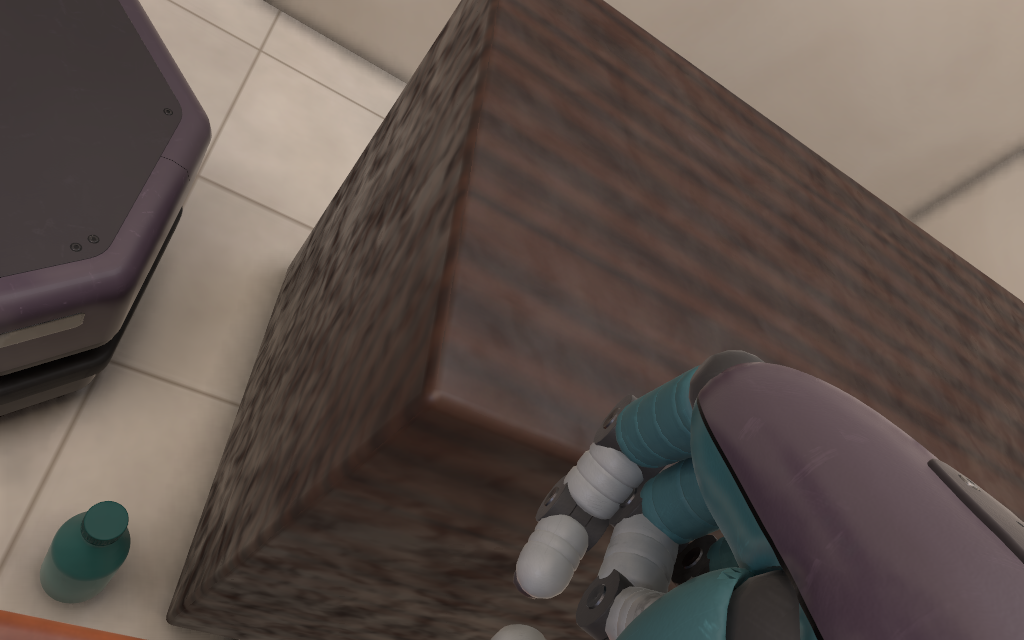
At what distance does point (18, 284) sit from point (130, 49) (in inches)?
11.23

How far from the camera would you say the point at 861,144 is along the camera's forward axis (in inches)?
53.94

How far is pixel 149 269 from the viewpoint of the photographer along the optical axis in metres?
0.707

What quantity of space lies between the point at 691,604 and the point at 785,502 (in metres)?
0.018

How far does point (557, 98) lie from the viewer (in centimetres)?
53.1

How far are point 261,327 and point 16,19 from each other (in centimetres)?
41.3

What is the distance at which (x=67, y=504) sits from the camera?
718mm

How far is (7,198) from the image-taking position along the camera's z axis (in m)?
0.571

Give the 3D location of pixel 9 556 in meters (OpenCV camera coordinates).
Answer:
(-0.463, 0.218, 0.672)

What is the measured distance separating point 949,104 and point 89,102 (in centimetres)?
132.8

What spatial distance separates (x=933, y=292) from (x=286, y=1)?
1071mm

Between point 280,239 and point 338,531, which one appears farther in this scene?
point 280,239

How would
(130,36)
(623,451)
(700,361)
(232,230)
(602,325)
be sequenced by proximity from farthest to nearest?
(232,230)
(130,36)
(700,361)
(602,325)
(623,451)

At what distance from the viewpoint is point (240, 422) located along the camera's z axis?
79.8 cm

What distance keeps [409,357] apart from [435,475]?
0.069m

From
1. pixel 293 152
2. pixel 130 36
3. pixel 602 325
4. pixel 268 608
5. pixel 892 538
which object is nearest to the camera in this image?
pixel 892 538

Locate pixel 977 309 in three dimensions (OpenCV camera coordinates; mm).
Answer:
(524, -12, 822)

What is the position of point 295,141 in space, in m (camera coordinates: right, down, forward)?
(-0.332, -0.273, 1.118)

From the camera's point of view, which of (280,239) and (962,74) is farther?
(962,74)

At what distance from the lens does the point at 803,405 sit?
113 mm

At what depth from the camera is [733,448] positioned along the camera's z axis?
4.44 inches

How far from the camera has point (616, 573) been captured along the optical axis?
0.161m

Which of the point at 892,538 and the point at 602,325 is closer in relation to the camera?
the point at 892,538
